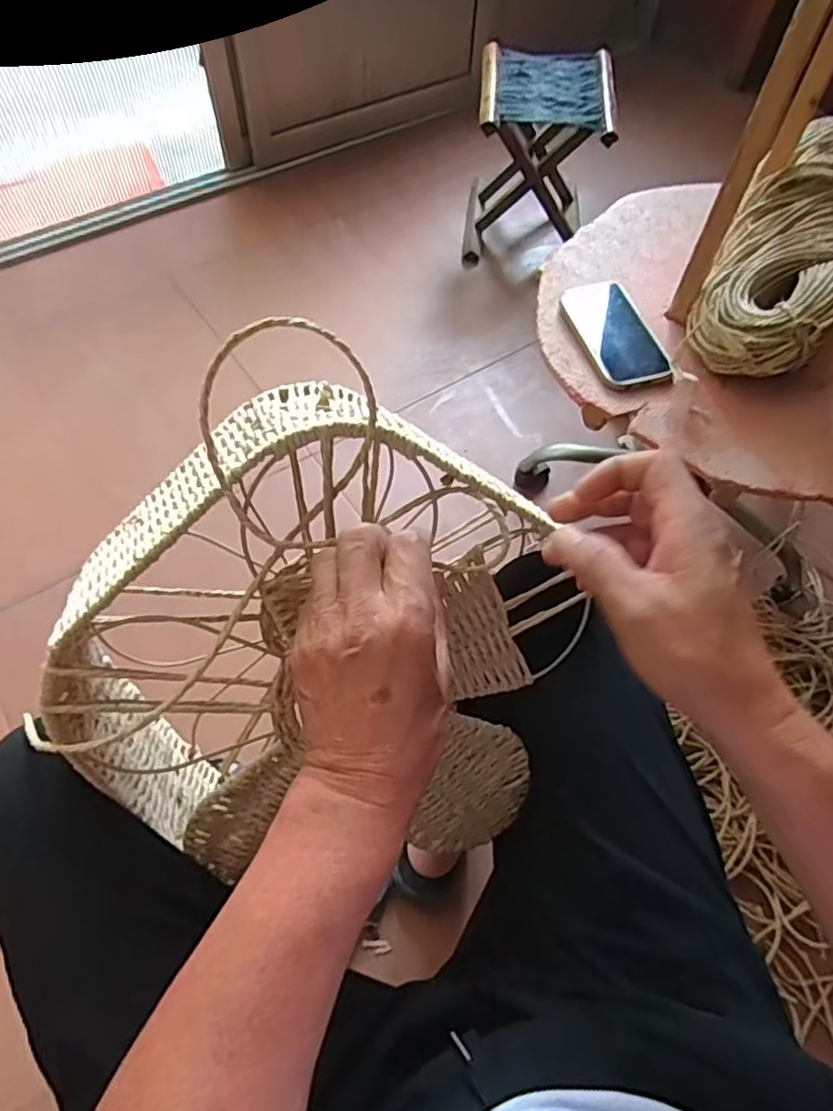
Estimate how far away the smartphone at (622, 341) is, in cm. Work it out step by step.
Opposite edges: (581, 286), (646, 384)
True size across the line of sight ≈ 13.8 cm
Size in pixels = √((646 − 581)² + (384 − 286)²) = 118 px
Focal length ≈ 640 px
Depth = focal length × true size ÷ size in pixels = 640 × 13.8 ÷ 118 = 74.8 cm
